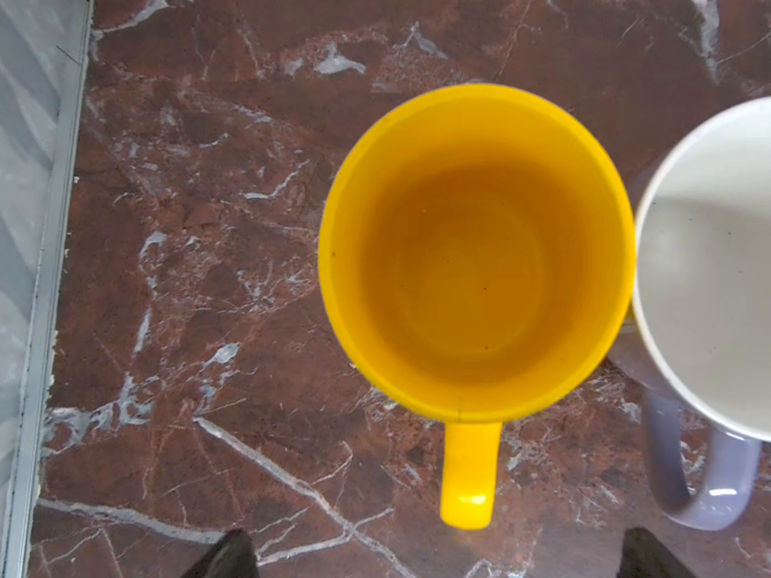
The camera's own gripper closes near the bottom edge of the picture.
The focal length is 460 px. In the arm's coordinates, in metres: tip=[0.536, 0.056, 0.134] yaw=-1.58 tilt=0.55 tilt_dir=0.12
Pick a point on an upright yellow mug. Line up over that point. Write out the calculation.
Upright yellow mug: pixel (476, 255)
Spot straight below the gripper: (444, 495)
Gap right in the image: about 0.011 m
Gap up in the image: about 0.076 m
Image right, in the arm's axes = (cos(yaw), sin(yaw)) = (cos(-1.58), sin(-1.58)) = (-0.009, -1.000)
Image up, in the arm's axes = (-sin(yaw), cos(yaw)) = (1.000, -0.009)
Move = gap right * image right + gap up * image up = 0.011 * (-0.009, -1.000) + 0.076 * (1.000, -0.009) = (0.076, -0.012) m
Goal = tip + move = (0.536, 0.056) + (0.076, -0.012) = (0.612, 0.044) m
Distance to move = sqrt(0.076^2 + (-0.012)^2) = 0.077 m
Lined up already (within 0.02 m)? 0.077 >= 0.02, so no
